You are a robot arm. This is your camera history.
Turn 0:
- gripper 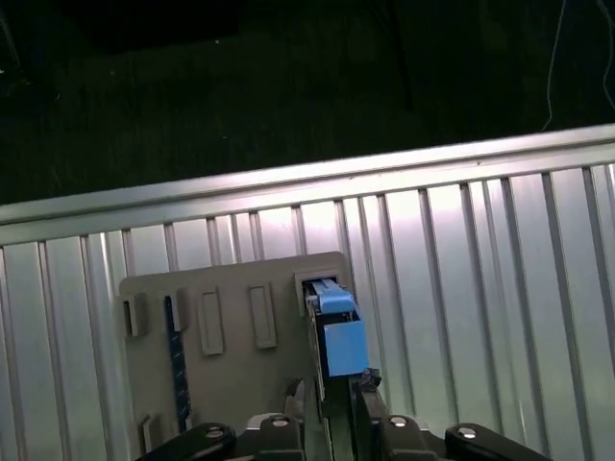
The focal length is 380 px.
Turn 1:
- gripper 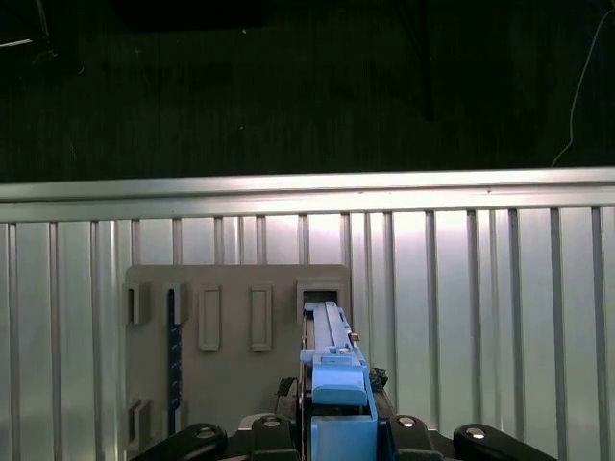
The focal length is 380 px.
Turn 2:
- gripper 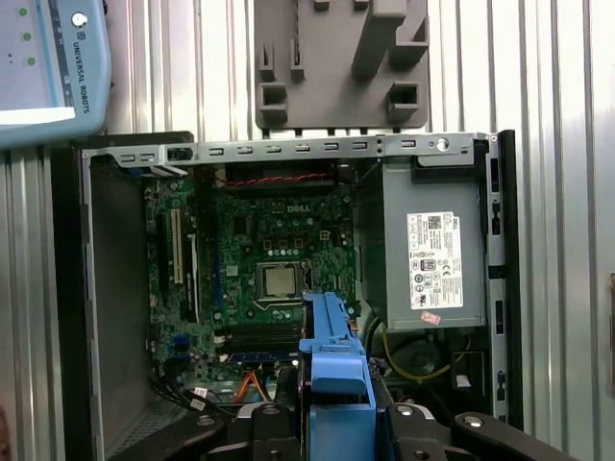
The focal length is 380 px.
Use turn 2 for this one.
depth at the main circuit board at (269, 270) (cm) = 44.2
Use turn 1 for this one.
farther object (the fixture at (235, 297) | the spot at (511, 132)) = spot at (511, 132)
